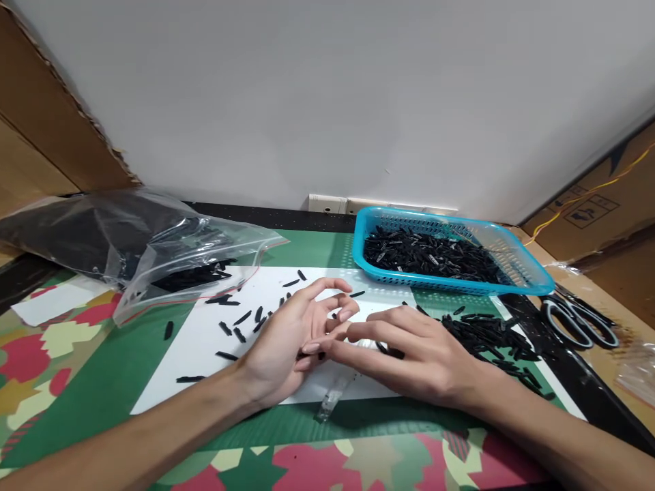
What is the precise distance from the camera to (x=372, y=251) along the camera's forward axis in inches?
14.19

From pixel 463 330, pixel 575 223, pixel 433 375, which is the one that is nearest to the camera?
pixel 433 375

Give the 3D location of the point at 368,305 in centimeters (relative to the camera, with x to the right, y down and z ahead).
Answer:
(6.0, 11.3, 30.8)

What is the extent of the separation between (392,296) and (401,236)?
6.13 inches

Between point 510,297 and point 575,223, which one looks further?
point 575,223

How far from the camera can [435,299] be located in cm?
32.4

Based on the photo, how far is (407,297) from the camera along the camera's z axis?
32.2cm

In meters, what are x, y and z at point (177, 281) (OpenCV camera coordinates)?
(-0.193, 0.062, 0.309)

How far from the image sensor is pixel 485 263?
359 mm

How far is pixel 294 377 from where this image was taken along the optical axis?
0.642 ft

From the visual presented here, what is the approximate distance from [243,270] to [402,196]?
0.372m

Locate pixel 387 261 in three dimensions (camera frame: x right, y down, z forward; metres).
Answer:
(0.094, 0.034, 0.333)

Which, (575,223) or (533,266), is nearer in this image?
(533,266)

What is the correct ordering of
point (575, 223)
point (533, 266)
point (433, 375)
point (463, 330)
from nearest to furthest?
point (433, 375) → point (463, 330) → point (533, 266) → point (575, 223)

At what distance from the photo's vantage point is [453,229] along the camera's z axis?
426 mm

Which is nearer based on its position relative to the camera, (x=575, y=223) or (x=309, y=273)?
(x=309, y=273)

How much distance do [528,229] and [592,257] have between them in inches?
6.26

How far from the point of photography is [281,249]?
0.390m

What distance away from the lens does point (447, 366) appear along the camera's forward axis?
0.514 ft

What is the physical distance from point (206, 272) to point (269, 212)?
21.8 centimetres

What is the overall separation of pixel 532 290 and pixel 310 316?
30.8cm

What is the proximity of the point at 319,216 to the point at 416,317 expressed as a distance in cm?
36.3

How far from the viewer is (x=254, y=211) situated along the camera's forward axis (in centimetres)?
49.1
